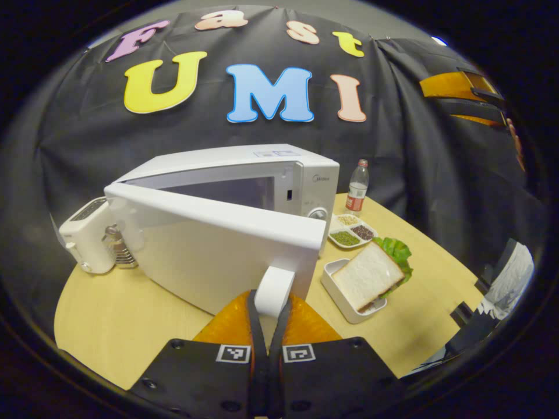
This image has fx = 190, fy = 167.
[request] Distance of the door near <218, 244> from the lens? Give it in centimeters. Reply in plain English.
[reply] The distance from the camera to the door near <218, 244> is 15.2 centimetres.
[request] Distance of the sandwich near <370, 274> from the lens? Give it in centimeters. Reply in plain English.
[reply] The distance from the camera to the sandwich near <370, 274> is 29.6 centimetres.
[request] Distance of the surface at <324, 213> from the lens? Give it in centimeters. Reply in plain English.
[reply] The distance from the camera to the surface at <324, 213> is 37.7 centimetres.
[request] Distance of the surface at <289, 309> from the lens? Give it in centimeters. Reply in plain English.
[reply] The distance from the camera to the surface at <289, 309> is 10.8 centimetres.
[request] Distance of the surface at <293, 191> from the lens? Give it in centimeters. Reply in plain English.
[reply] The distance from the camera to the surface at <293, 191> is 36.5 centimetres.
[request] Distance of the surface at <360, 127> from the lens? Give it in centimeters. Reply in plain English.
[reply] The distance from the camera to the surface at <360, 127> is 77.1 centimetres.
[request] how far the sandwich near <370, 274> from the door near <218, 244>
Give it in centimeters. Reply in plain English.
[reply] The sandwich near <370, 274> and the door near <218, 244> are 28.4 centimetres apart.
